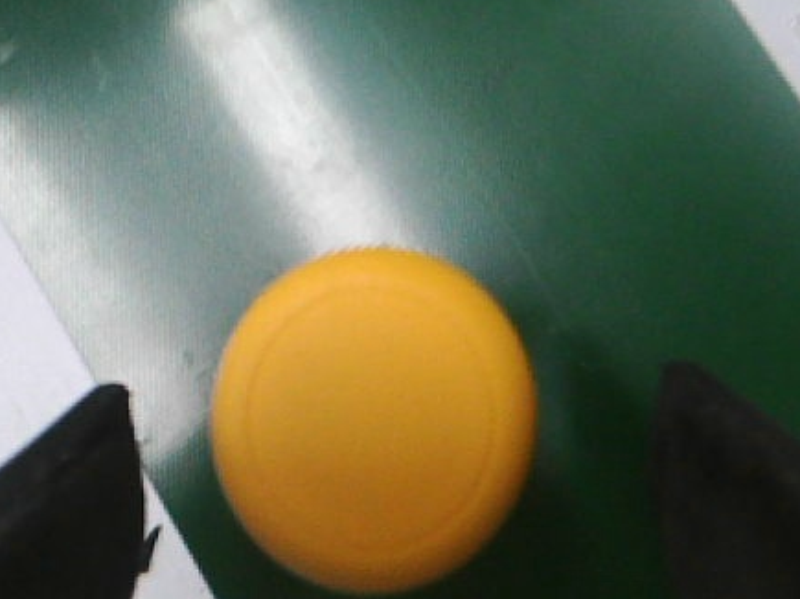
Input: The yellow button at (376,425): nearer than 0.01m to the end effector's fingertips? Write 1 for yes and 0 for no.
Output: 0
